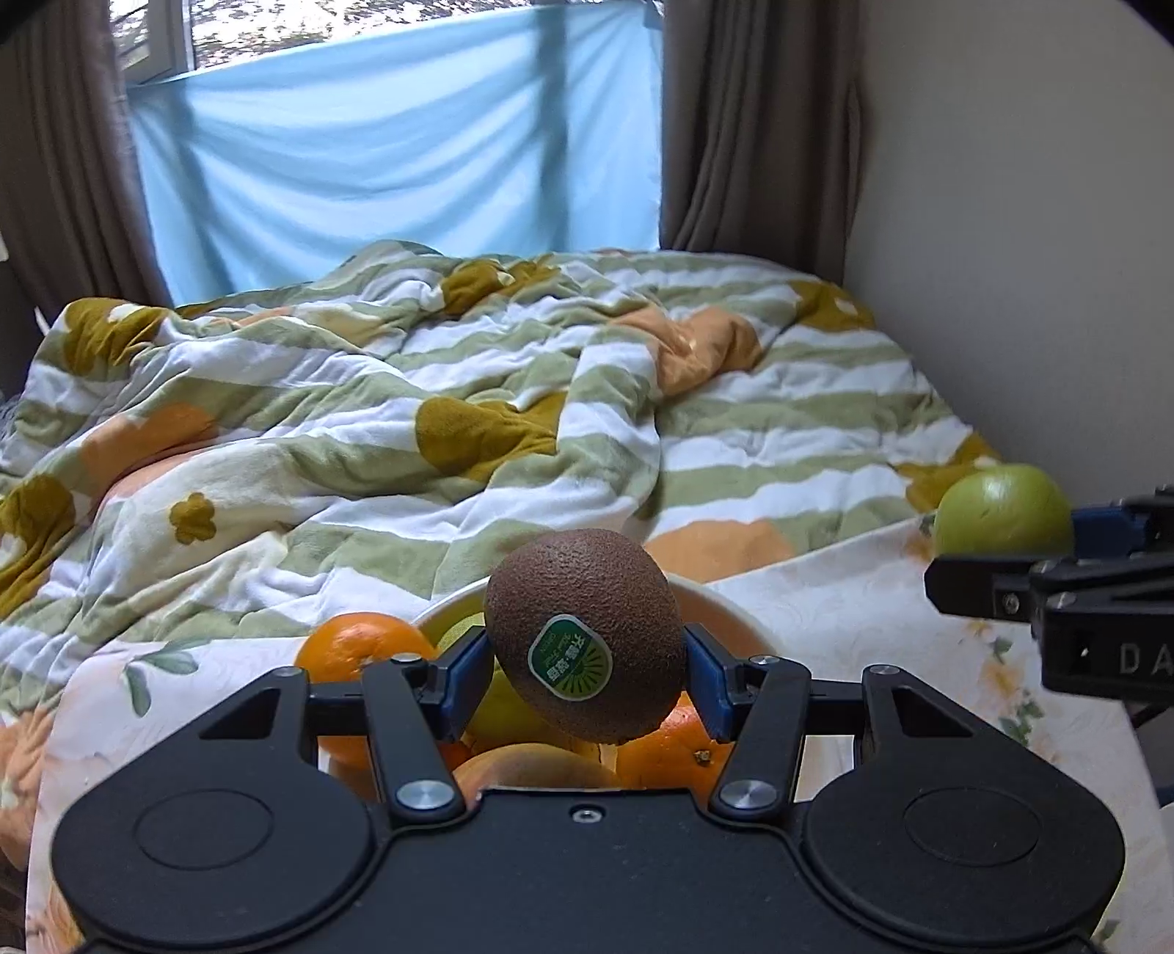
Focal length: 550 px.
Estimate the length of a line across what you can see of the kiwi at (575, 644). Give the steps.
Actual size ≈ 4.4 cm
Edge pixels: (508, 678), (673, 595)
Size in the image = sqrt((673 - 508)^2 + (678 - 595)^2) = 185 px
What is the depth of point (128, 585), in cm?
46.6
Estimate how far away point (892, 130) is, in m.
0.779
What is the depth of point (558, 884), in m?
0.047
